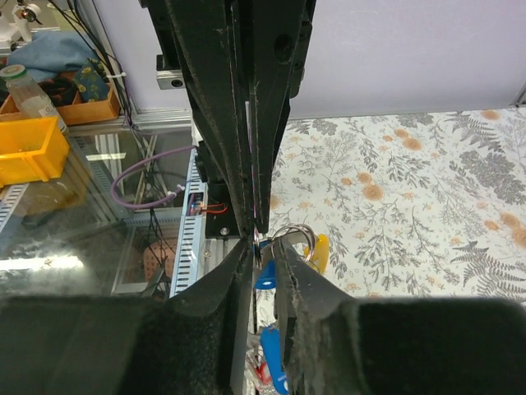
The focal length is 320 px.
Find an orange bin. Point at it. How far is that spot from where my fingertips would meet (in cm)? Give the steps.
Where the fingertips would meet: pixel (264, 241), depth ~ 14.9 cm
Orange bin: pixel (31, 164), depth ~ 61.4 cm
Forward = object depth - fingertip depth = 61.4 - 14.9 = 46.5 cm
Right of the fingertips ~ -45.2 cm
Down from the fingertips ~ -9.0 cm
Straight-line distance = sqrt(forward**2 + right**2 + down**2) = sqrt(46.5**2 + (-45.2)**2 + (-9.0)**2) = 65.5 cm
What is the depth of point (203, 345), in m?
0.051
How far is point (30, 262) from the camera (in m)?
0.545
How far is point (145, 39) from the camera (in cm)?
67.9
